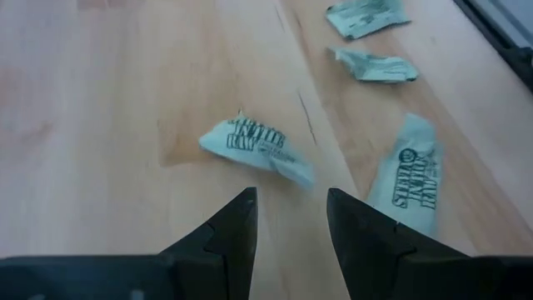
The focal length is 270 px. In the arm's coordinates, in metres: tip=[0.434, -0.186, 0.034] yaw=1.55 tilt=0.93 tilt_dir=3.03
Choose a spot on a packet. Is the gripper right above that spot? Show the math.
Packet: pixel (259, 149)
Where the gripper would land: (287, 212)
Error right in the image ≈ -0.014 m
Error up in the image ≈ 0.021 m
Image right, in the arm's axes = (cos(yaw), sin(yaw)) = (cos(1.55), sin(1.55)) = (0.021, 1.000)
Image up, in the arm's axes = (-sin(yaw), cos(yaw)) = (-1.000, 0.021)
Move = error right * image right + error up * image up = -0.014 * (0.021, 1.000) + 0.021 * (-1.000, 0.021) = (-0.021, -0.014) m
Target = tip + move = (0.434, -0.186) + (-0.021, -0.014) = (0.413, -0.200) m
Length of the move = sqrt((-0.021)^2 + (-0.014)^2) = 0.025 m
Lined up (within 0.02 m)? 0.025 >= 0.02, so no
